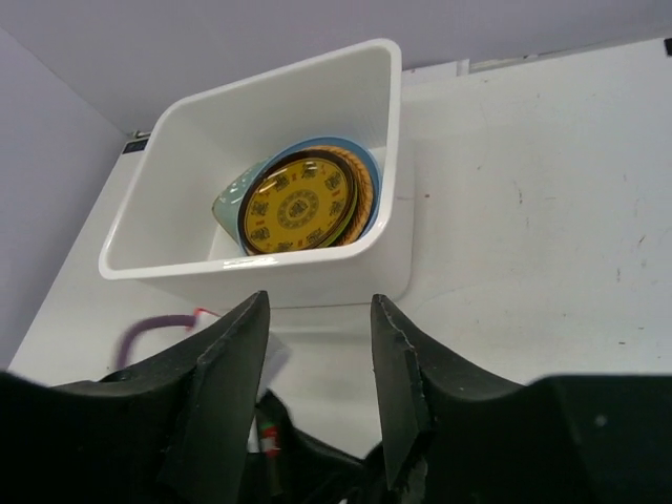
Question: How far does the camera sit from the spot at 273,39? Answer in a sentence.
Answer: From the lens, the spot at 273,39 is about 26.3 inches away.

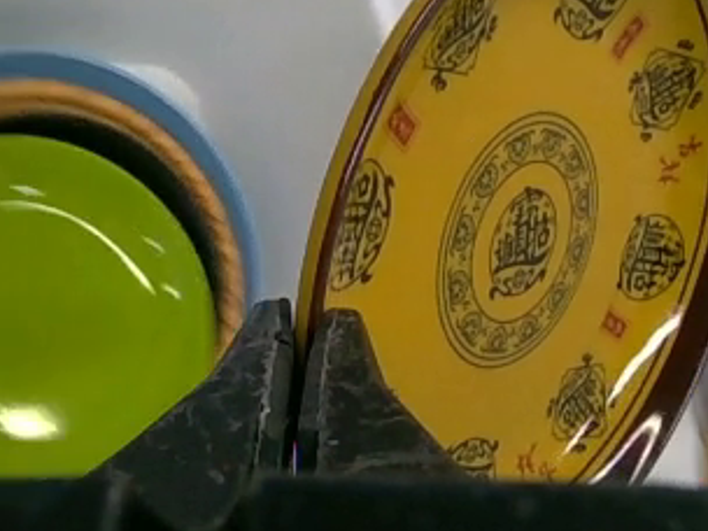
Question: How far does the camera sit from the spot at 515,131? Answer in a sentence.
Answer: From the lens, the spot at 515,131 is about 7.1 inches away.

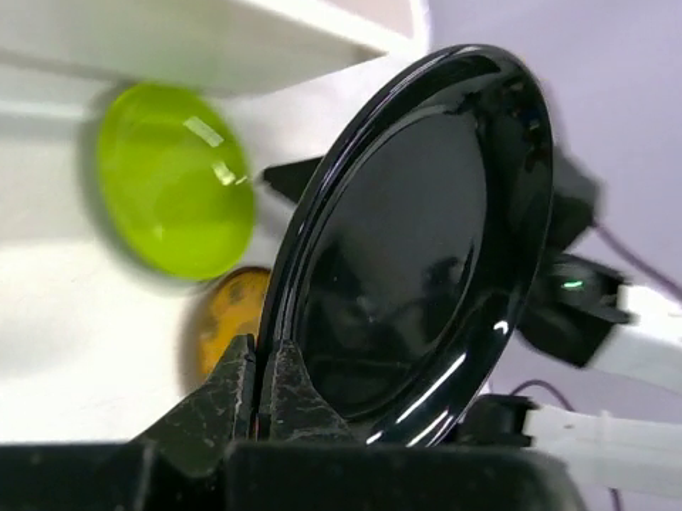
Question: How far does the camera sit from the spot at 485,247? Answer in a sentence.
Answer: From the lens, the spot at 485,247 is about 9.7 inches away.

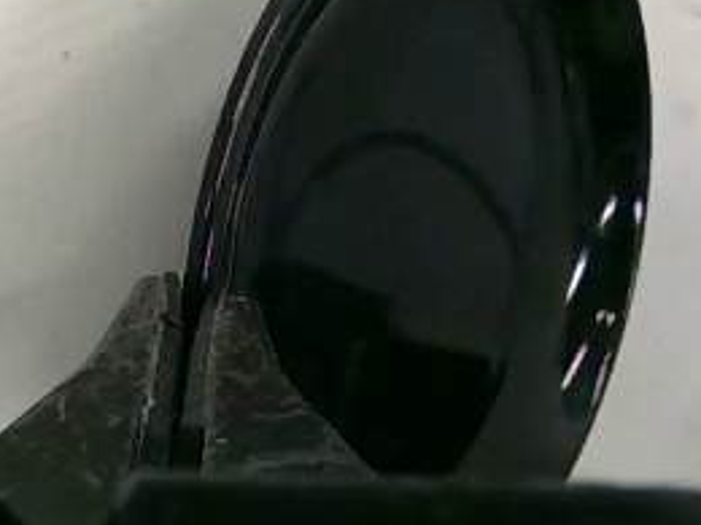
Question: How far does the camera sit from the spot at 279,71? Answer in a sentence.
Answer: From the lens, the spot at 279,71 is about 6.2 inches away.

